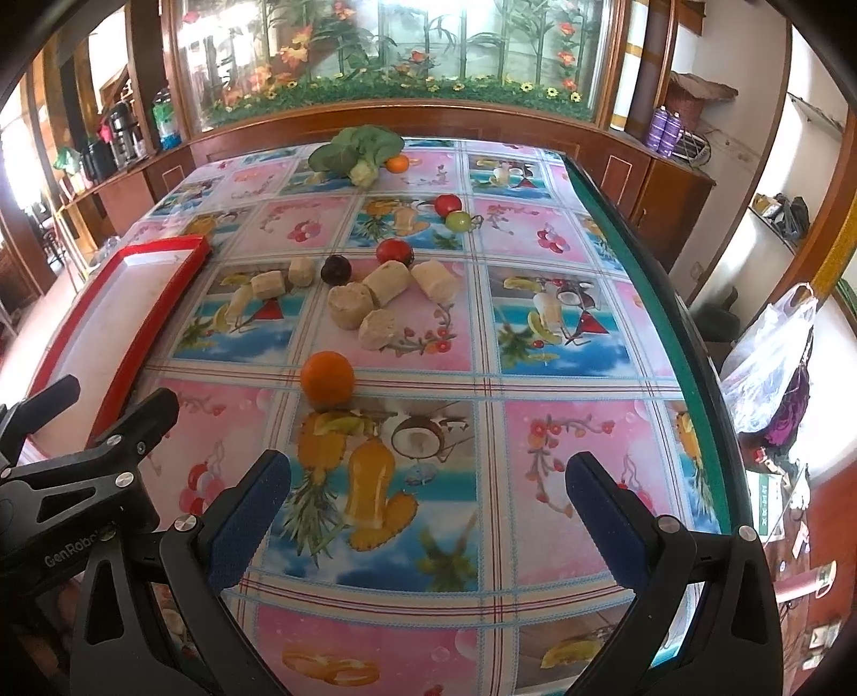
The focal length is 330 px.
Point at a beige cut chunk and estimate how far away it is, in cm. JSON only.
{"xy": [349, 303], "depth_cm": 24.0}
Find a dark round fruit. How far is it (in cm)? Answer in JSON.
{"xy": [337, 269], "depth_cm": 27.4}
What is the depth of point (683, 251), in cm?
118.7
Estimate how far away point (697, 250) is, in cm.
109.4
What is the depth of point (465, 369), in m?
0.24
